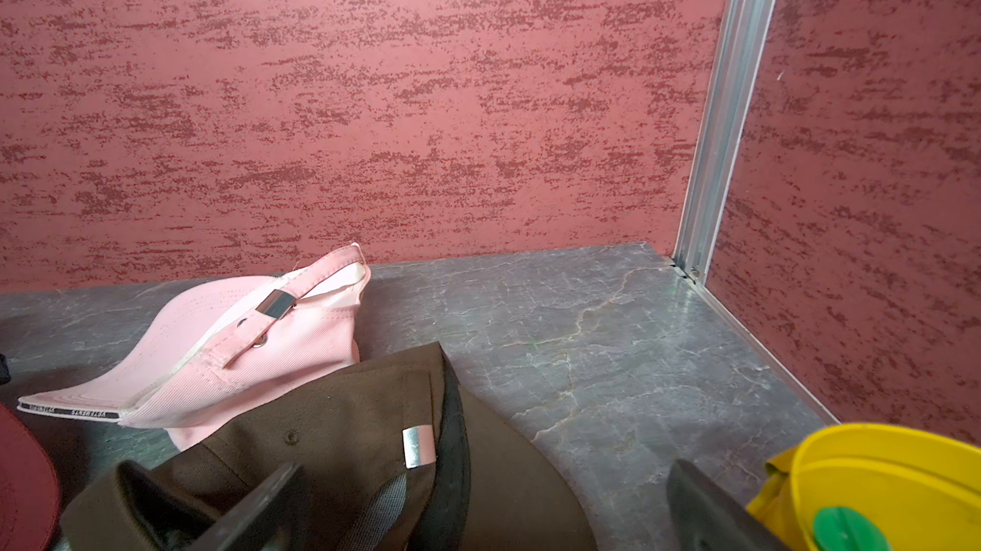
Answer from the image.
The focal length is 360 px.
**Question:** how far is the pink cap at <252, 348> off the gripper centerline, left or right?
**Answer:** Left by 6.0 inches.

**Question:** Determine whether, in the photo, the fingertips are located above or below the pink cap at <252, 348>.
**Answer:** Below.

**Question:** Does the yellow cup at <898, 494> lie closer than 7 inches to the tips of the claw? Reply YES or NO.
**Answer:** YES.

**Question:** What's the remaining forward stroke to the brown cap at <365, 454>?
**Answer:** 3.5 inches.

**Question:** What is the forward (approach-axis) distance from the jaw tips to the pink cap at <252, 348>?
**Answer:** 5.1 inches.

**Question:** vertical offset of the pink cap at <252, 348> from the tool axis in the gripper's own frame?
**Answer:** Down by 2.2 inches.

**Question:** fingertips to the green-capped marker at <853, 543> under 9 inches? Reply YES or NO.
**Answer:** YES.

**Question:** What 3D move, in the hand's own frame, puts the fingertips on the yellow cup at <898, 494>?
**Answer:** Right by 5.4 inches; down by 1.0 inches; forward by 0.7 inches.

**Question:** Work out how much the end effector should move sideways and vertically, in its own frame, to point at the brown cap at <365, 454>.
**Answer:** Left by 2.9 inches; down by 3.8 inches.

